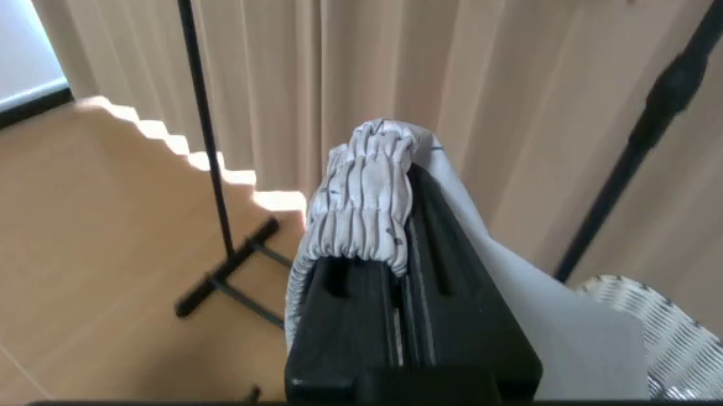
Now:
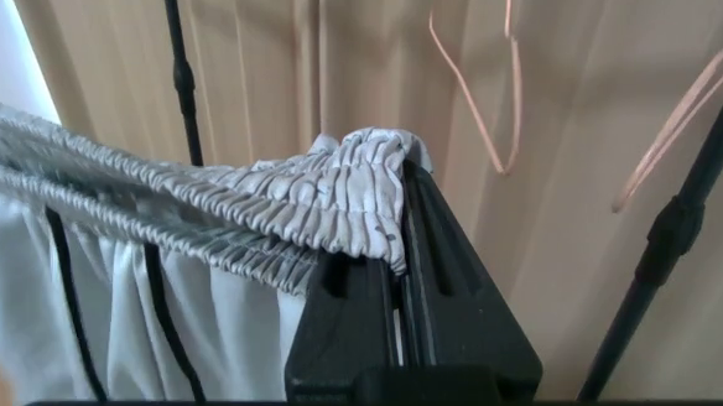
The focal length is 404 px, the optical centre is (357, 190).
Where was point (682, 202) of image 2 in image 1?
[687, 57]
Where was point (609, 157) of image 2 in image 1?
[614, 51]
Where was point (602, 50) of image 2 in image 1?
out of view
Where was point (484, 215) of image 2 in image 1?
[483, 117]
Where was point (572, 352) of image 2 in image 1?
[558, 253]
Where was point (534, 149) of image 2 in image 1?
[538, 43]
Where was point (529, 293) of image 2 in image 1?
[521, 196]
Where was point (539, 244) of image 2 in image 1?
[535, 145]
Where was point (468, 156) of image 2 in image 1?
[471, 53]
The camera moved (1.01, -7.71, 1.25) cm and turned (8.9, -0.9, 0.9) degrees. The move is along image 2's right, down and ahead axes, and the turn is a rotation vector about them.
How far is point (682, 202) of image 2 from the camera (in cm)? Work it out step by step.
Match in image 1: (687, 57)
Lens distortion: small
Without the rotation = (687, 57) rotated by (-8.9, 0.9, -0.9) degrees = (683, 117)
Shift in y = 117 - 202 = -85 px
Pixels from centre = 117 - 190 = -73 px
Depth = (focal length × move down - pixels from centre × move ahead) / shift = (404 × (-7.71) - (-73) × 1.25) / (-85) = (-3114.84 - (-91.25)) / (-85) = -3023.59 / (-85) = 35.6 cm
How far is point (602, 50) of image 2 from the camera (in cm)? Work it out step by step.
Match in image 1: out of view, so can't triangulate
Depth ≈ 58.2 cm
